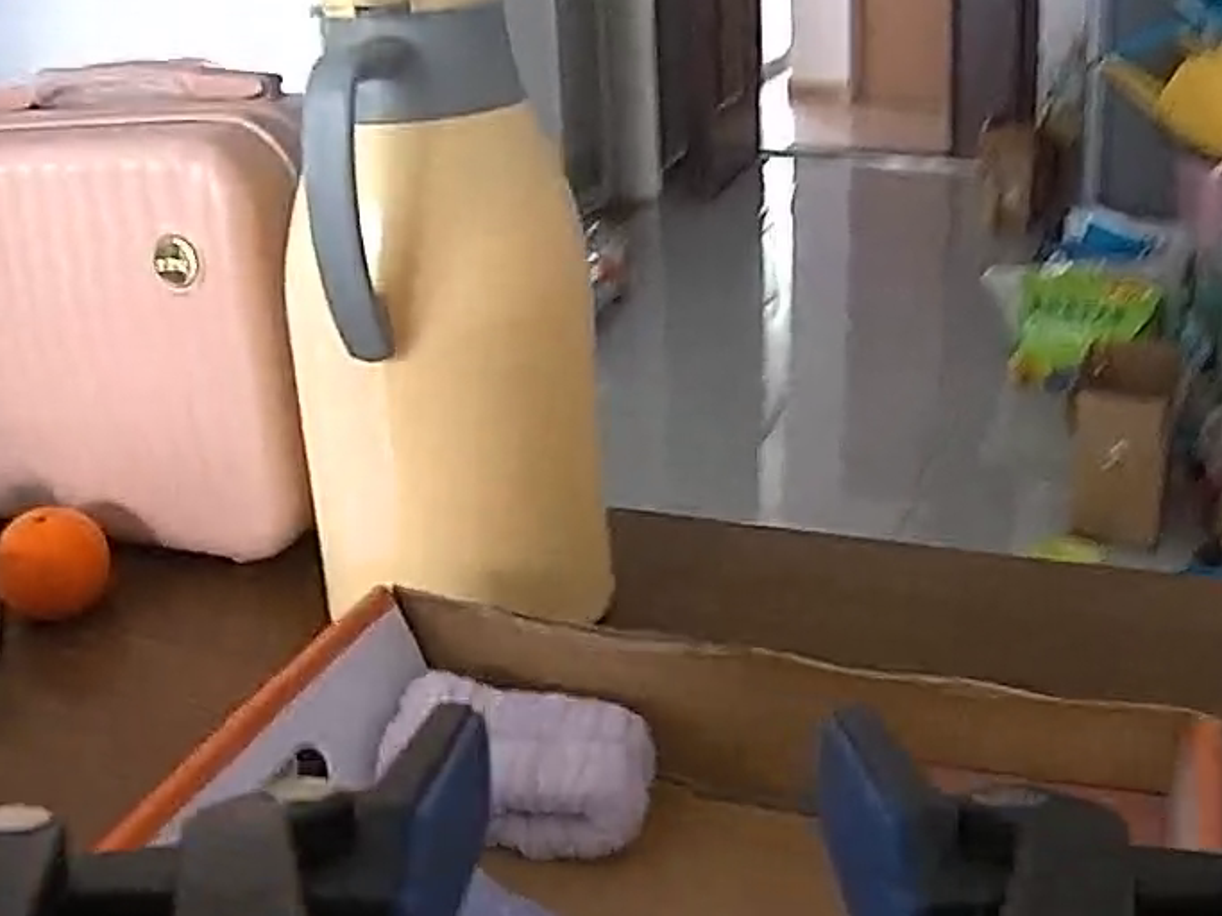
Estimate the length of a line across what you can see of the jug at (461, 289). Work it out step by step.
Physical span: about 13.1 cm
Edge pixels: (289, 302), (589, 281)
Span in the image = sqrt((589 - 289)^2 + (302 - 281)^2) = 301 px
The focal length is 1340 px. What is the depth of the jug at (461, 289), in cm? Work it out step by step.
Depth = focal length * physical span / span in the image = 1340 * 13.1 / 301 = 58.3 cm
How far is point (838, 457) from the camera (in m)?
2.685
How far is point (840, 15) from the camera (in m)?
4.868
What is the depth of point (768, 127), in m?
4.959
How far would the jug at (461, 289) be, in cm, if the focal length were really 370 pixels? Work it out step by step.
Depth = focal length * physical span / span in the image = 370 * 13.1 / 301 = 16.1 cm
